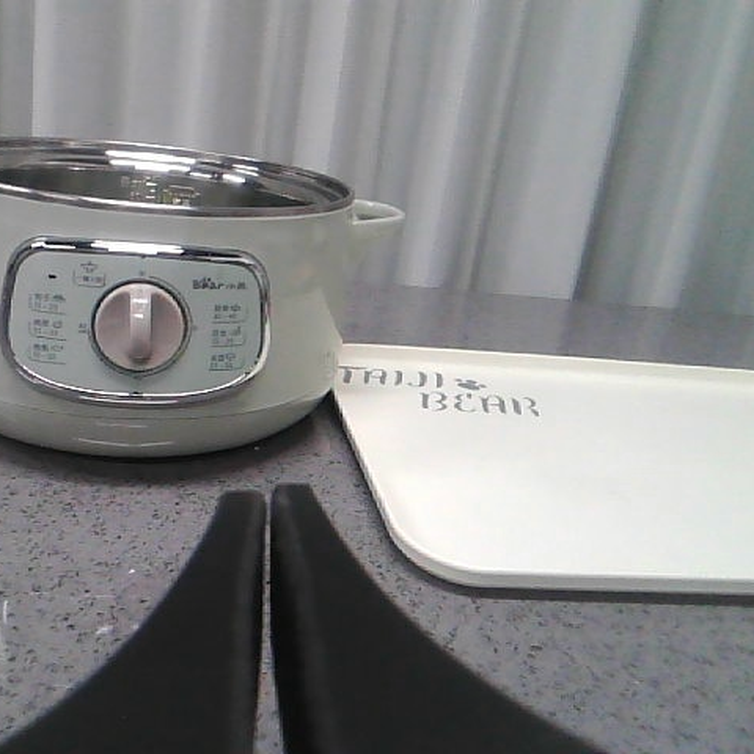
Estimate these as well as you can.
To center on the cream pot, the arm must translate left.
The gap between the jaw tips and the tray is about 32.9 cm.
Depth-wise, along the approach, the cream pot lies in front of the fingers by 20.9 cm.
